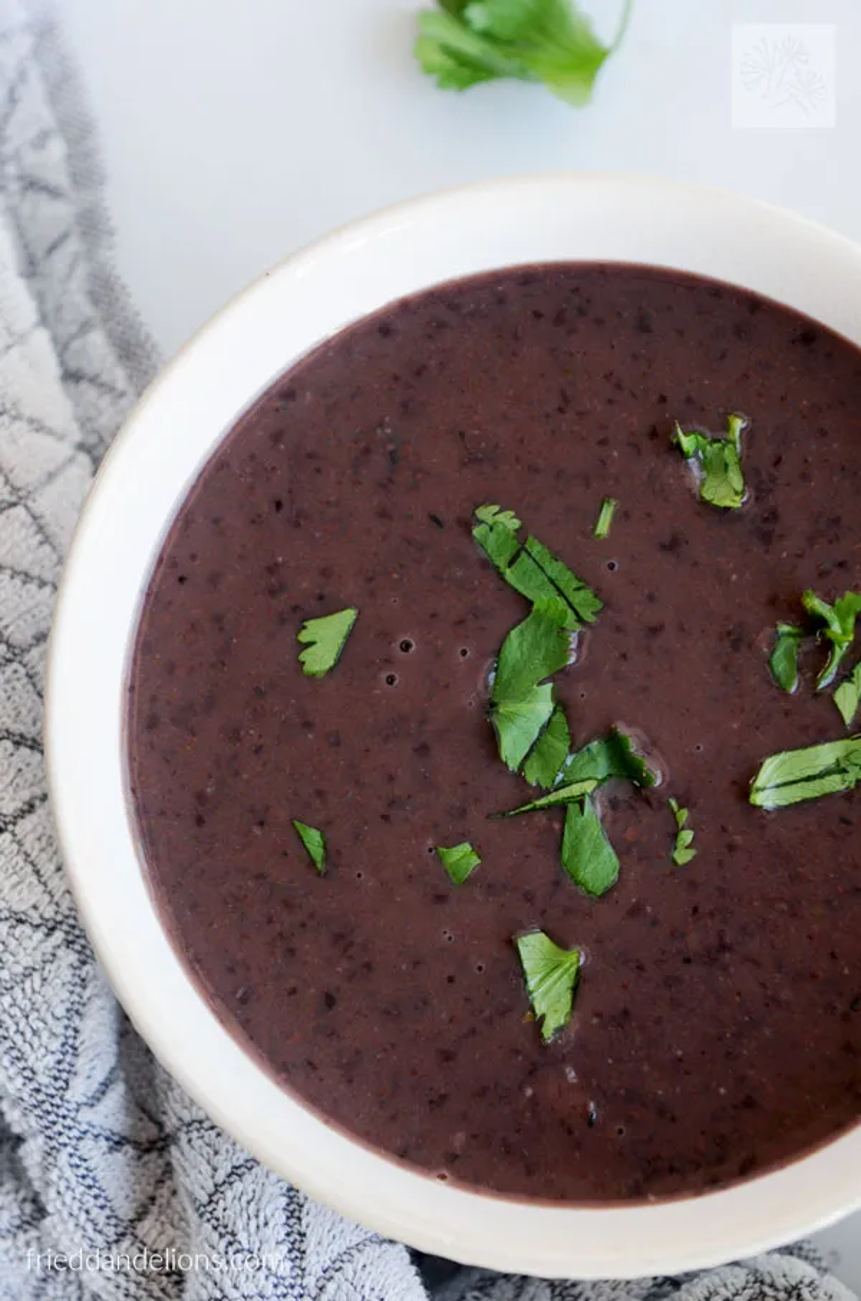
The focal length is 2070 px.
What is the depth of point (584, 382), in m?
0.31
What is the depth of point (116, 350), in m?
0.37
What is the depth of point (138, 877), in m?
0.32
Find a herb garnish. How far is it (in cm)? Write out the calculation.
Position in the image: (528, 680)
Edge pixels: (507, 765), (548, 603)
Apparent size = sqrt((548 - 507)^2 + (765 - 603)^2) = 167 px
Real size ≈ 2.5 cm
Depth = focal length * real size / apparent size = 2070 * 2.5 / 167 = 31.0 cm
